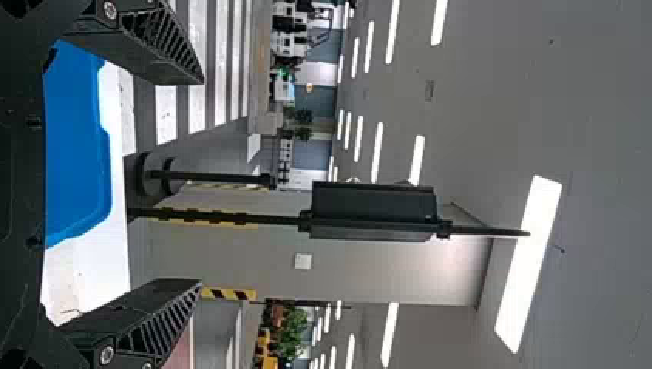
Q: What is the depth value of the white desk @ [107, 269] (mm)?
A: 608 mm
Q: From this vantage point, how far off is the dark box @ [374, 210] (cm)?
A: 186.1 cm
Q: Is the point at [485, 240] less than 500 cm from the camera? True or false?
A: True
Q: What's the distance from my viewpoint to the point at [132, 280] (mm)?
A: 2267 mm
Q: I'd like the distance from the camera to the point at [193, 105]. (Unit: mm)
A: 3331 mm
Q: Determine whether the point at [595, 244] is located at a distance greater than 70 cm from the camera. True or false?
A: True
